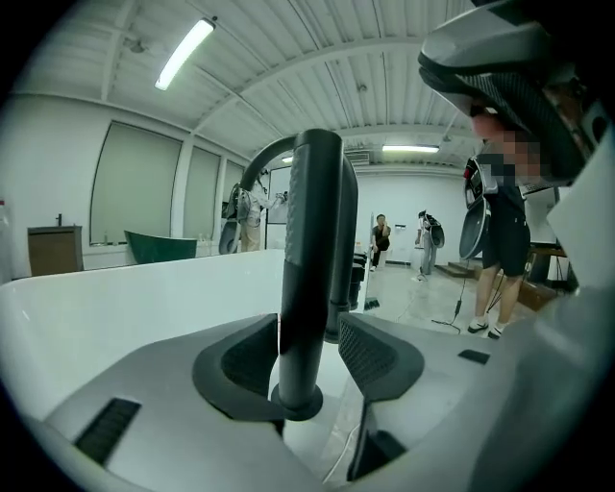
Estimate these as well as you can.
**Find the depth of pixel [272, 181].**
It's about 2508 mm away.

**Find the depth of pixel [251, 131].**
It's about 2750 mm away.

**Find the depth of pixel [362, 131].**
It's about 2665 mm away.

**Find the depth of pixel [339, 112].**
It's about 2304 mm away.

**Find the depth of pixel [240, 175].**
It's about 3745 mm away.

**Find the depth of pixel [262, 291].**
It's about 1275 mm away.

